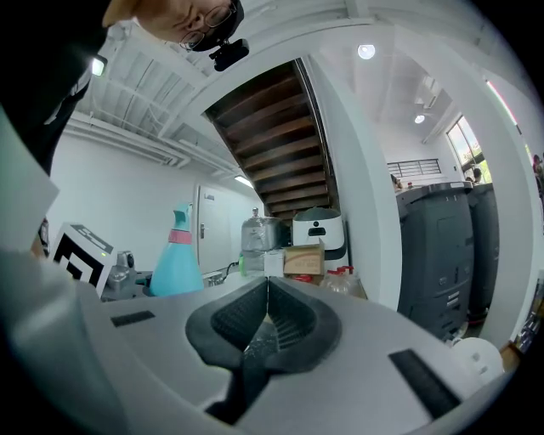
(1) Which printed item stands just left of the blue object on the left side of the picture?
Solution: A black-and-white marker
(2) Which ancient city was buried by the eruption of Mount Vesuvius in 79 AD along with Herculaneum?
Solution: Pompeii was buried along with Herculaneum.
(3) Range to point (x=193, y=199)?
Solution: 2.46 m.
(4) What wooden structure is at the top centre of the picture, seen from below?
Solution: A staircase
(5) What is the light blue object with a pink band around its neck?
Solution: A spray bottle
